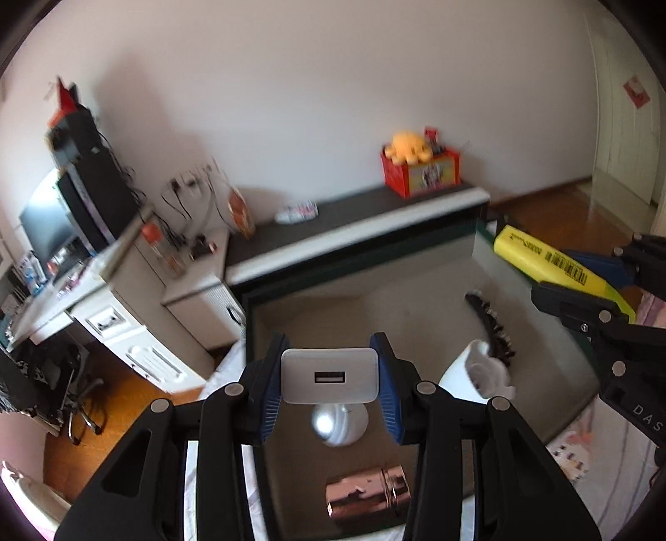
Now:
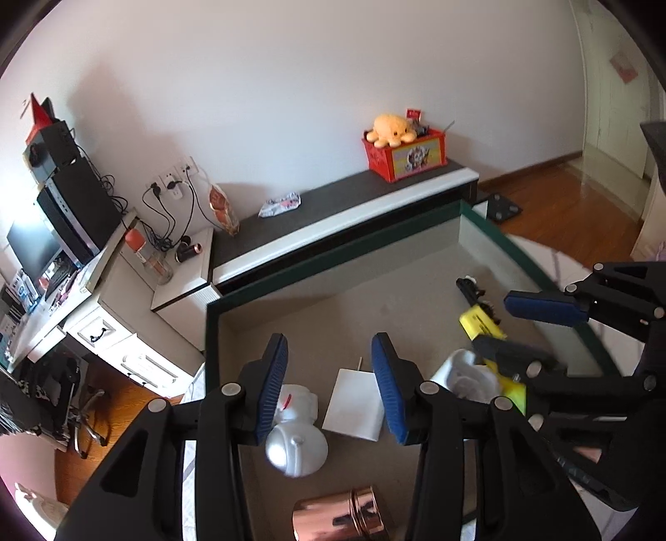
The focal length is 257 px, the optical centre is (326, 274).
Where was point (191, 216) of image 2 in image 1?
[208, 215]
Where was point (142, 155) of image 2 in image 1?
[164, 151]
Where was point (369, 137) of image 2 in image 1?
[387, 153]
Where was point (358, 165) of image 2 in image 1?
[374, 180]
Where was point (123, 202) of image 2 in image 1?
[140, 195]
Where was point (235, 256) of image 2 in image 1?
[250, 258]
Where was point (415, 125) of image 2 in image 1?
[431, 143]
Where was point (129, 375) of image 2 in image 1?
[133, 366]
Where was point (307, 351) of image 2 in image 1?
[337, 344]
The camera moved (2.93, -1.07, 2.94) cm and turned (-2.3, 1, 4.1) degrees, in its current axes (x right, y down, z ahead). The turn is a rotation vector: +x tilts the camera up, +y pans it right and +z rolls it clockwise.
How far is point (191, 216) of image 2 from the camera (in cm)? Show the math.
Match in image 1: (208, 215)
Lens distortion: too large to triangulate
Depth by eye ≈ 105.2 cm
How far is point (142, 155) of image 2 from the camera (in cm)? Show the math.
Match in image 1: (164, 151)
Lens distortion: too large to triangulate
Depth by eye ≈ 80.5 cm
